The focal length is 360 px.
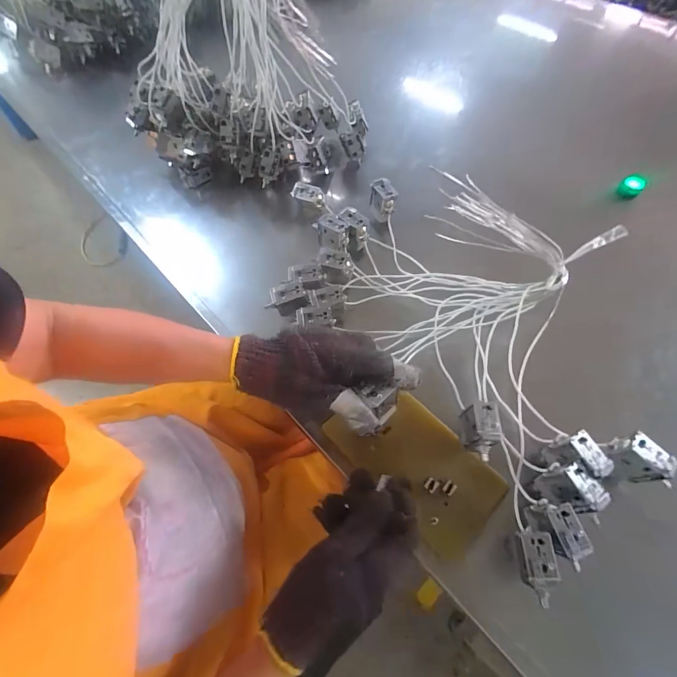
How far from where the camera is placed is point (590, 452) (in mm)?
331

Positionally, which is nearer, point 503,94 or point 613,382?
point 613,382

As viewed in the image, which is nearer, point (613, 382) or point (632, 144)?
point (613, 382)

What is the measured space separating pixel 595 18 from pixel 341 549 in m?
1.77

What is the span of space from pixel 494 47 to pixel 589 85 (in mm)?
422

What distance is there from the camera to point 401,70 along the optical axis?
1.37 meters

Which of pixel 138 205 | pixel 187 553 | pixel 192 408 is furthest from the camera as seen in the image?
pixel 138 205

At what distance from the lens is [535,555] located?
291 millimetres

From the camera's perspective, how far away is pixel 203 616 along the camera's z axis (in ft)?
1.09

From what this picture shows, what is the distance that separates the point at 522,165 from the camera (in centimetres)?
177.3

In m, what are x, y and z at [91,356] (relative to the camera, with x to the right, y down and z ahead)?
(-0.216, 0.015, 0.319)

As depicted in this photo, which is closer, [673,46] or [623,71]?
[673,46]

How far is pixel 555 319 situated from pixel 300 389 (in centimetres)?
65.3

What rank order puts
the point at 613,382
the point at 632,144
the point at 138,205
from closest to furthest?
the point at 138,205, the point at 613,382, the point at 632,144

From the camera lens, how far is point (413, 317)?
473mm

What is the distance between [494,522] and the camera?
361 millimetres

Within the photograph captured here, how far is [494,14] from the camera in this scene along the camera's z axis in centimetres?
123.0

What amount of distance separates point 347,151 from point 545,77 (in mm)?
1368

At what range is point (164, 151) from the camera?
56.9cm

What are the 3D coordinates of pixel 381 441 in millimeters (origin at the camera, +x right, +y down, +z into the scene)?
(46, 109, 386)

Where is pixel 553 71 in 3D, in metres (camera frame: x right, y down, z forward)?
(0.833, -1.035, 1.413)

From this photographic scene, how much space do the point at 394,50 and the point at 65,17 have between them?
99.8 centimetres

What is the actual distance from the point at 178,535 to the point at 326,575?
142 millimetres
